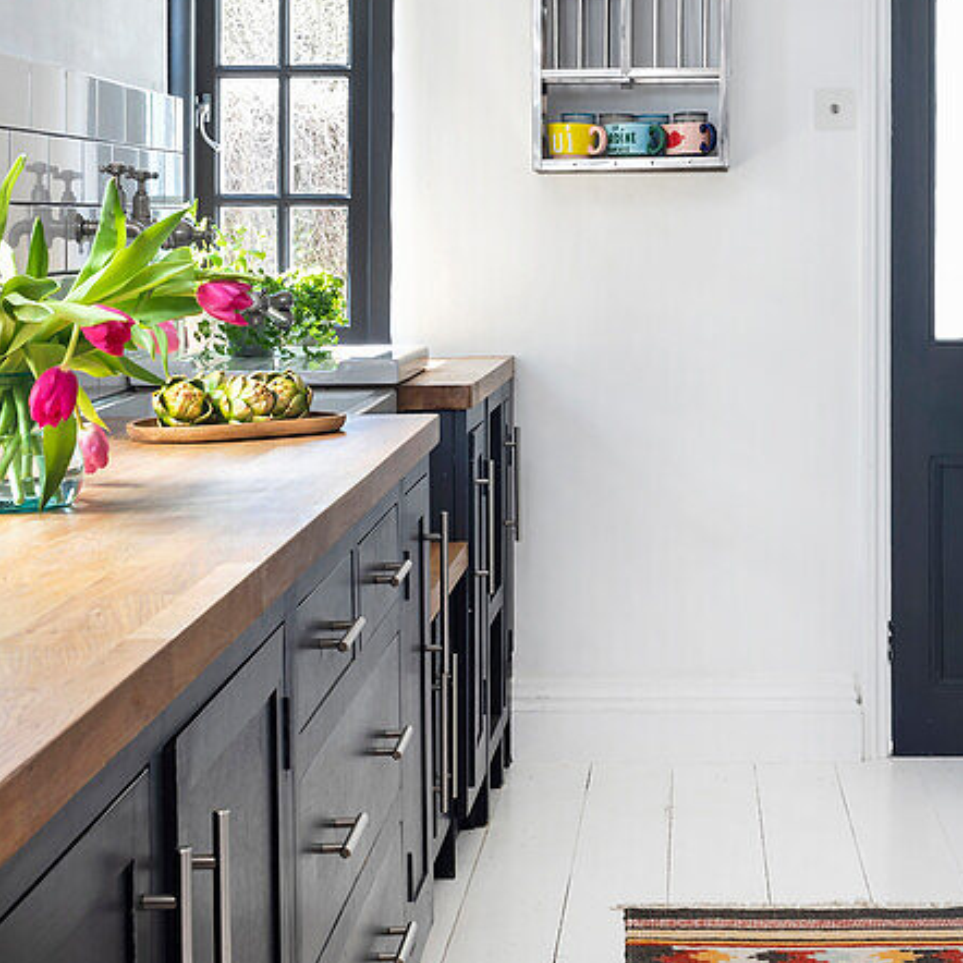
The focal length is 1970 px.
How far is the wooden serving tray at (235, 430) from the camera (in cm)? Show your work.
Endpoints: (126, 435), (344, 424)
Actual size ≈ 32.1 cm
Size in the image = √((344 − 126)² + (435 − 424)²) = 218 px
Depth = focal length × actual size ÷ size in the image = 1970 × 32.1 ÷ 218 = 290.1 cm
